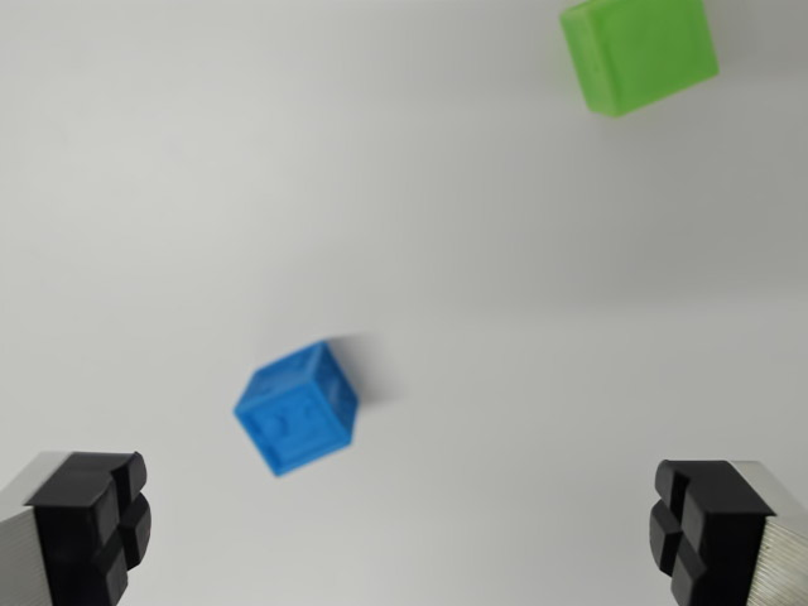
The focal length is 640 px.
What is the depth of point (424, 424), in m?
0.445
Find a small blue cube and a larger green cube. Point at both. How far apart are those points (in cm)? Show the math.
Small blue cube: at (297, 407), depth ≈ 38.5 cm
Larger green cube: at (639, 51), depth ≈ 30.9 cm
Offset across the image ≈ 25.6 cm
Depth offset = 38.5 - 30.9 = 7.6 cm
Straight-line distance = √(offset across the image² + depth offset²) = √(25.6² + 7.6²) = 26.7 cm
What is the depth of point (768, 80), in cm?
36.1
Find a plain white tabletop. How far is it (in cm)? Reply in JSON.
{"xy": [480, 253], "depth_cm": 40.0}
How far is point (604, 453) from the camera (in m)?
0.452
